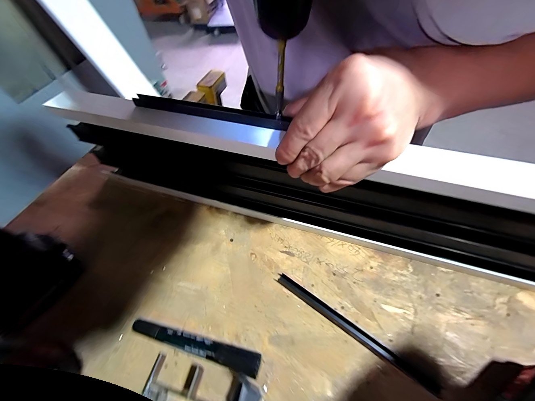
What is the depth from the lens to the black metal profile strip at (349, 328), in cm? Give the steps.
Edges: (278, 278), (440, 392)
True span across the view ≈ 20.7 cm
Span in the image = √((440 - 278)² + (392 - 278)²) = 198 px
Focal length ≈ 230 px
Depth = focal length × true span / span in the image = 230 × 20.7 / 198 = 24.0 cm
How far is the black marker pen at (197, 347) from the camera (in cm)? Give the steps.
Edges: (133, 322), (260, 366)
True span across the view ≈ 13.8 cm
Span in the image = √((260 - 133)² + (366 - 322)²) = 134 px
Depth = focal length × true span / span in the image = 230 × 13.8 / 134 = 23.7 cm
